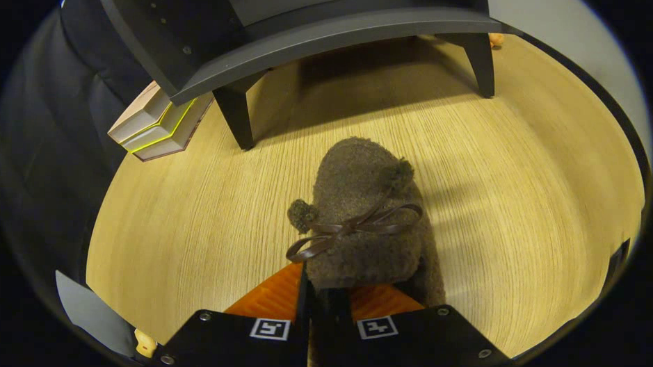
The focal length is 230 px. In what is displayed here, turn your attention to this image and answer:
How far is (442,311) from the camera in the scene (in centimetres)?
6.8

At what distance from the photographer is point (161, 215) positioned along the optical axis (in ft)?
0.85

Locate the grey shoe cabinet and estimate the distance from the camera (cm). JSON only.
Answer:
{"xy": [319, 37], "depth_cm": 14.2}

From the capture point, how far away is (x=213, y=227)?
0.22m

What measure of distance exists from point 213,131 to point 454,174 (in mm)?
345

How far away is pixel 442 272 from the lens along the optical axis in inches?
5.30

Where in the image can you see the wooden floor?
(535,201)

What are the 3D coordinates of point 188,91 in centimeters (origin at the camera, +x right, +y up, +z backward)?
(-12.8, 9.6, -16.7)

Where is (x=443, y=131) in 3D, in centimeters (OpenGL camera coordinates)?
(11.6, 5.7, -19.9)

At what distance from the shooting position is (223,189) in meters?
0.25

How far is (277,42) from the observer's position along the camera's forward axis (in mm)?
162

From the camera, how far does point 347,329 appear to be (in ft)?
0.22

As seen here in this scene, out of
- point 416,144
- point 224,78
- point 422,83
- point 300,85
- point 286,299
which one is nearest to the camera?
point 286,299

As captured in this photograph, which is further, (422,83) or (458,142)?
(422,83)

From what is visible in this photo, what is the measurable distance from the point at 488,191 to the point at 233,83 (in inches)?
10.67

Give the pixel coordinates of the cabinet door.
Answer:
(555,13)

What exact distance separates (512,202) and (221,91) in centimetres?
30.0

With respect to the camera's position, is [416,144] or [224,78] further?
[416,144]

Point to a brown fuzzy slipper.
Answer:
(362,218)

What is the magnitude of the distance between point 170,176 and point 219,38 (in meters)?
0.25

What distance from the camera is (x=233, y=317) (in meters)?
0.07
